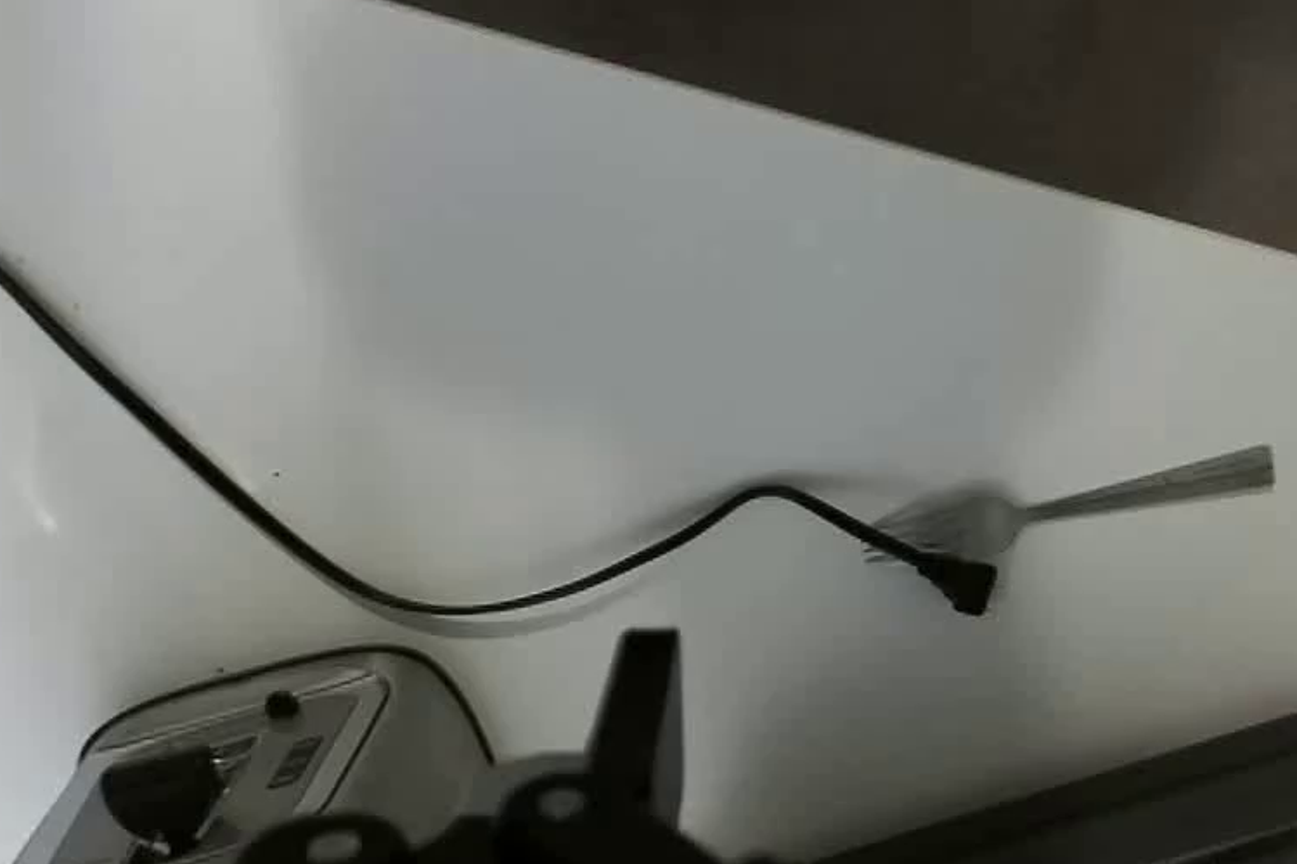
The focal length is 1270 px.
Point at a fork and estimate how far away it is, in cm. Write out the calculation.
Pixel: (965, 523)
Edges: (892, 536), (1273, 481)
Size in pixels = √((1273 - 892)² + (536 - 481)²) = 385 px
True size ≈ 18.9 cm
Distance = focal length × true size / size in pixels = 1270 × 18.9 / 385 = 62.3 cm
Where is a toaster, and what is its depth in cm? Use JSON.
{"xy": [335, 731], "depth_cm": 50.1}
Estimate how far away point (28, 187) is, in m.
0.524
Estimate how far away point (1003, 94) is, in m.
1.363
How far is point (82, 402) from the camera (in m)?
0.547
